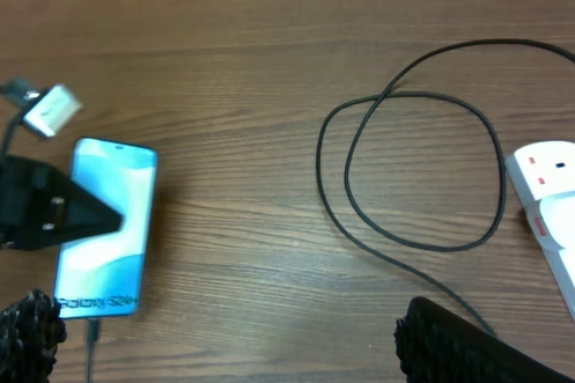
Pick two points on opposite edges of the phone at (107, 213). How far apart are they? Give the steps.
True span ≈ 15.5 cm
Endpoints: (93, 316), (118, 143)
Span in pixels = √((118 − 93)² + (316 − 143)²) = 175 px
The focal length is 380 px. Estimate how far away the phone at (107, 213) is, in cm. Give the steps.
Distance = focal length × true span ÷ span in pixels = 380 × 15.5 ÷ 175 = 33.7 cm
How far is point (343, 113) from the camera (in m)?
0.451
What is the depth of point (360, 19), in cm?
48.5
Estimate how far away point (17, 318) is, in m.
0.079
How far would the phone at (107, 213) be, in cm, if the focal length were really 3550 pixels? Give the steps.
Distance = focal length × true span ÷ span in pixels = 3550 × 15.5 ÷ 175 = 314.4 cm
